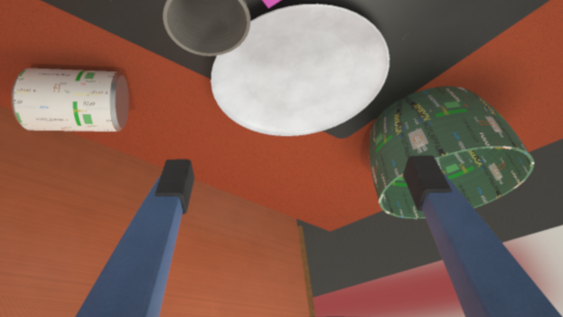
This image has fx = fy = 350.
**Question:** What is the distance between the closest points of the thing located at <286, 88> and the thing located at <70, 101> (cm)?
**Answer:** 11

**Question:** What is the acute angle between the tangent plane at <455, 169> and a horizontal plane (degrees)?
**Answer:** 81

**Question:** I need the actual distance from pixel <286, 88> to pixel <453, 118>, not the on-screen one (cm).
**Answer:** 23

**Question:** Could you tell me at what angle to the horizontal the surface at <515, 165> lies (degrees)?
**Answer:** 89

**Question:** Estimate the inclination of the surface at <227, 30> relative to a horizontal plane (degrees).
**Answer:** 83

